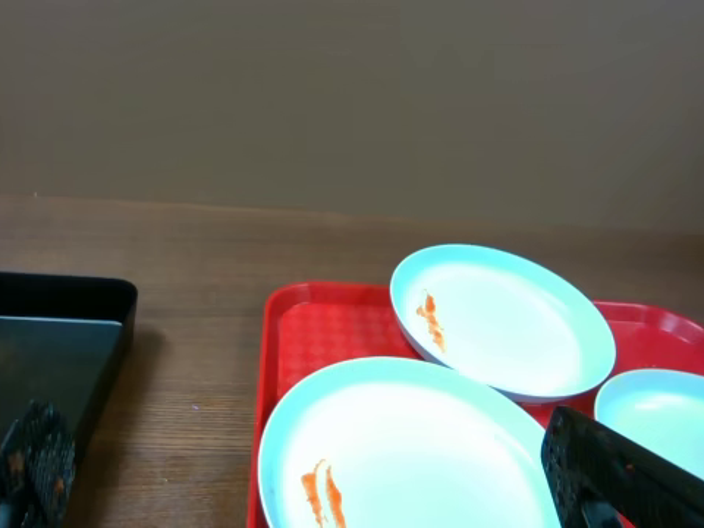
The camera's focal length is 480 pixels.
The camera is separated from the tray @ [294, 330] by 39.7 centimeters.
The tray @ [294, 330] is positioned to the gripper's left.
